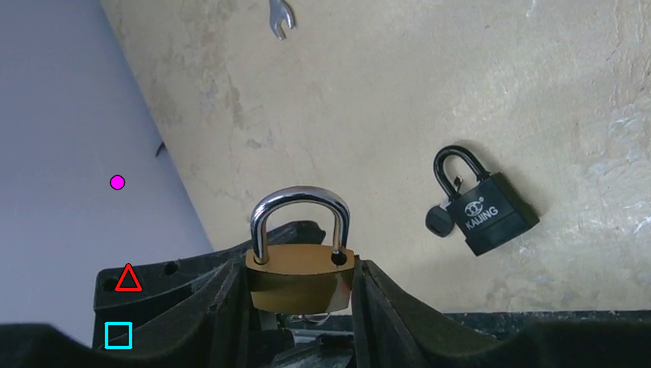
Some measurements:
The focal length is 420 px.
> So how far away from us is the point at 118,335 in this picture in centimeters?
20.1 cm
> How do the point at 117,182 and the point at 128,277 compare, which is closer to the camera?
The point at 128,277
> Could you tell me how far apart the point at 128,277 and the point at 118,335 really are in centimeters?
2.8 cm
